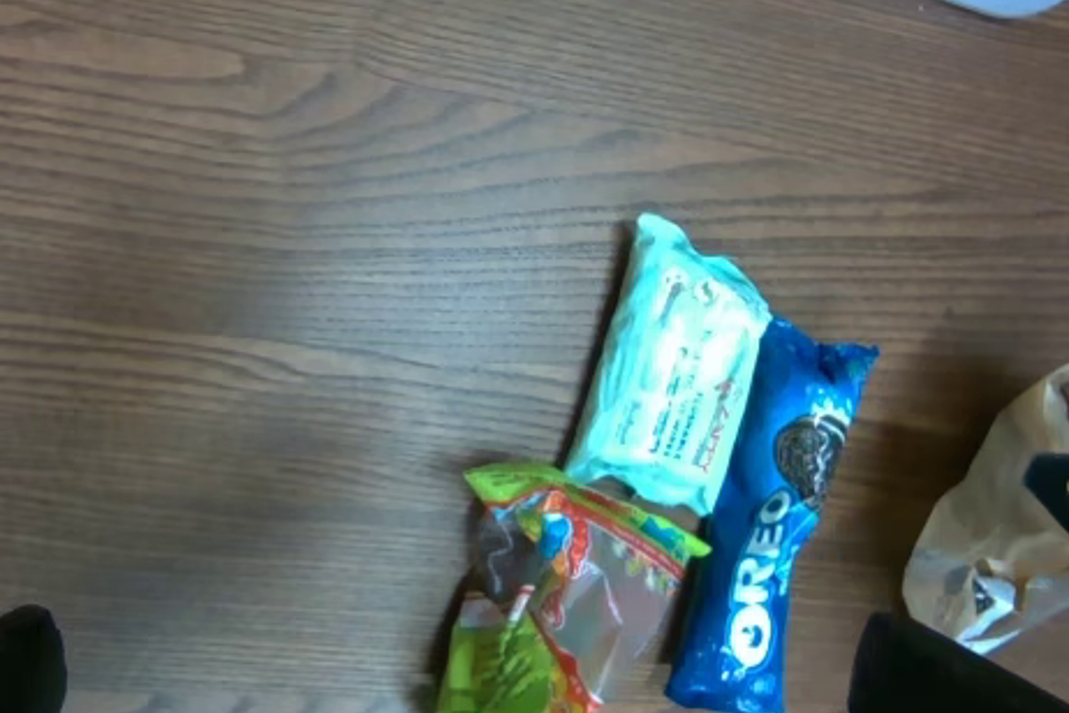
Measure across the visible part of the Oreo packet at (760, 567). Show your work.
True size: about 18.1 cm
Edges: (723, 712), (820, 342)
Apparent size = sqrt((820 - 723)^2 + (712 - 342)^2) = 383 px
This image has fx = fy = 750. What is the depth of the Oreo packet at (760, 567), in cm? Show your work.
Distance from the camera = focal length * true size / apparent size = 750 * 18.1 / 383 = 35.4 cm
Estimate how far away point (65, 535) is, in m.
0.323
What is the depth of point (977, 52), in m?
0.395
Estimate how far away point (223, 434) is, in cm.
33.3
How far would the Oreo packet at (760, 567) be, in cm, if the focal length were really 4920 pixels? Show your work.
Distance from the camera = focal length * true size / apparent size = 4920 * 18.1 / 383 = 232.5 cm
